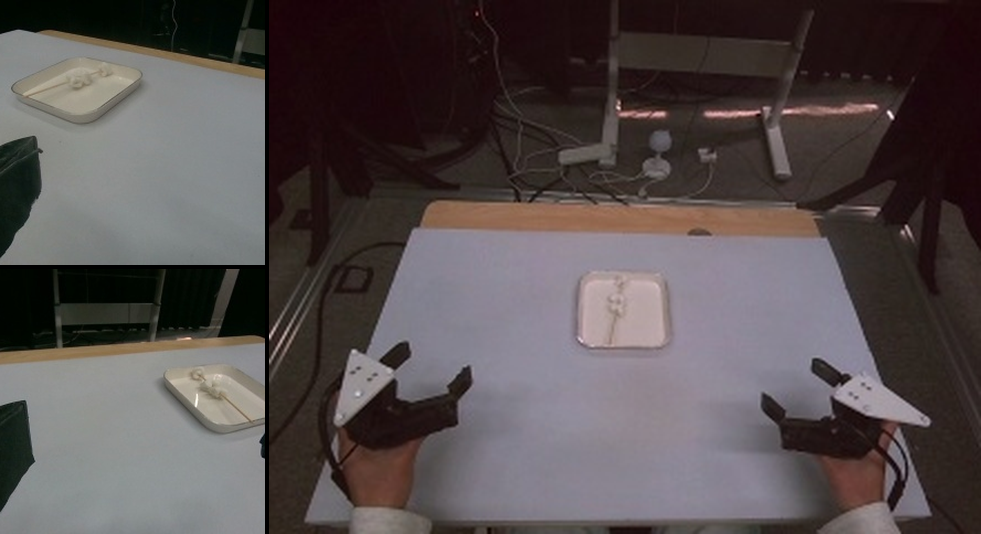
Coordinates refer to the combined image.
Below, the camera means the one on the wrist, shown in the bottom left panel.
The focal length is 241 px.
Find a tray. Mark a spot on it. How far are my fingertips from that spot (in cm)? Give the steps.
Where the fingertips would meet: pixel (144, 417), depth ≈ 11.4 cm
Tray: pixel (256, 421), depth ≈ 31.1 cm
Forward = object depth - fingertip depth = 31.1 - 11.4 = 19.7 cm
Right of the fingertips ≈ 16.4 cm
Down from the fingertips ≈ 1.9 cm
Total distance = √(forward² + right² + down²) = √(19.7² + 16.4² + 1.9²) = 25.7 cm
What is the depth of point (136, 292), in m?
1.935
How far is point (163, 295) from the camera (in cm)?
225.2
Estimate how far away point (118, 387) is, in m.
0.376
